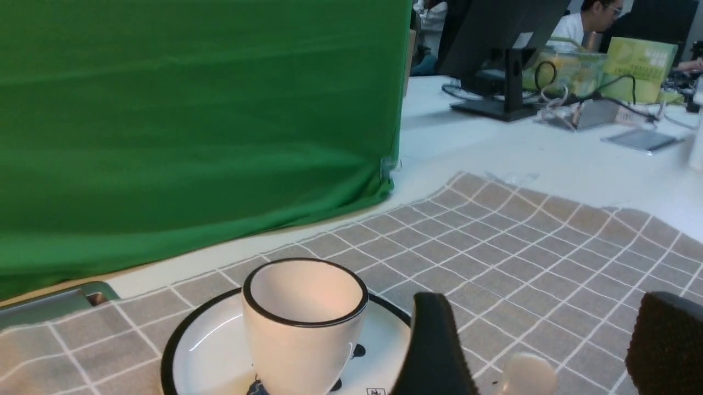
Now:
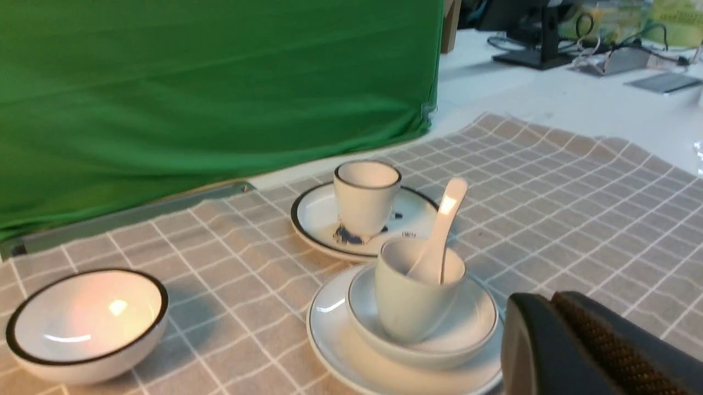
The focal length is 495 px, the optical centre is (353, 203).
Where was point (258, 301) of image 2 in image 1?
out of view
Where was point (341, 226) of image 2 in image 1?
[258, 383]
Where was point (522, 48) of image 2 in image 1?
[479, 98]
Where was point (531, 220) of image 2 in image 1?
[563, 350]
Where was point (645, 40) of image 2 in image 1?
[604, 94]
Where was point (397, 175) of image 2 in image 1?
[360, 292]
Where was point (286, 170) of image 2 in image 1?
[177, 259]
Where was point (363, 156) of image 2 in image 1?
[302, 235]
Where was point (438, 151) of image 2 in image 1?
[406, 227]
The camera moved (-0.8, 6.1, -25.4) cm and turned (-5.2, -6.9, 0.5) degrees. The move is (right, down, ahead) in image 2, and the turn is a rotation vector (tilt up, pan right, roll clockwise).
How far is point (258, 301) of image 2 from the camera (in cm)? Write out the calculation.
In image 1: out of view, so can't triangulate
Estimated depth ≈ 48.6 cm
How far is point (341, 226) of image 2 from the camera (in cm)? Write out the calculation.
In image 1: (258, 383)
Lens distortion: small
Corrected for the turn = (258, 383) rotated by (5.2, 6.9, -0.5) degrees = (322, 332)
Shift in y = 332 − 226 = 106 px
Pixels from centre = 332 − 203 = 129 px
Depth = (focal length × move down − pixels from centre × move ahead) ÷ shift = (495 × 6.1 − 129 × (-25.4)) ÷ 106 = (3019.5 − (-3276.6)) ÷ 106 = 6296.1 ÷ 106 = 59.4 cm
